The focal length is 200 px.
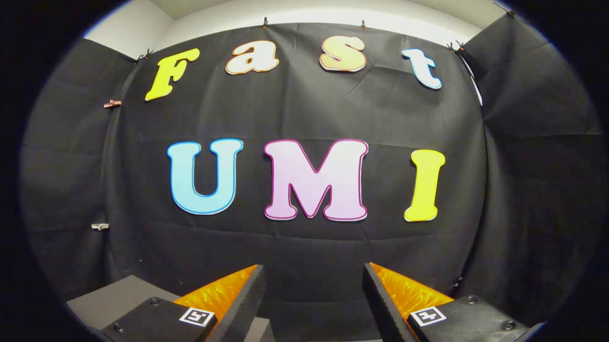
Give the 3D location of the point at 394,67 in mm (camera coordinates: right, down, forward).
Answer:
(395, -559, 756)

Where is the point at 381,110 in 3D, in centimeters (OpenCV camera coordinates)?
(30.3, -28.6, 74.4)

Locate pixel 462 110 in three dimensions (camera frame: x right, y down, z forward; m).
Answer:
(0.748, -0.364, 0.730)

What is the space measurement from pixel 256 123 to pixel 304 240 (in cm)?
53.9

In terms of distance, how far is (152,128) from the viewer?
764 millimetres

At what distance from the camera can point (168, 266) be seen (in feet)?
2.346

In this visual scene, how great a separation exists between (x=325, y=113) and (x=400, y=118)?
30.6 cm

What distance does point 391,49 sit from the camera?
2.505ft

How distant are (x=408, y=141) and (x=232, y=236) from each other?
0.817m

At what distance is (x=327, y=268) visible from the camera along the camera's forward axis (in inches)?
27.92

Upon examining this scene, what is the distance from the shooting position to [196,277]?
0.711m

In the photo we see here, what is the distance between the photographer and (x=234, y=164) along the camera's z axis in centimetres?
73.7

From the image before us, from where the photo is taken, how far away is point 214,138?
748mm

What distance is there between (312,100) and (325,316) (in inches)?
41.78

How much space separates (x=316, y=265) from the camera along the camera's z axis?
2.331ft

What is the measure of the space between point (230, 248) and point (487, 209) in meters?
1.183

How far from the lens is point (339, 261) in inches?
27.97

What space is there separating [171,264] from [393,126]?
1.213m
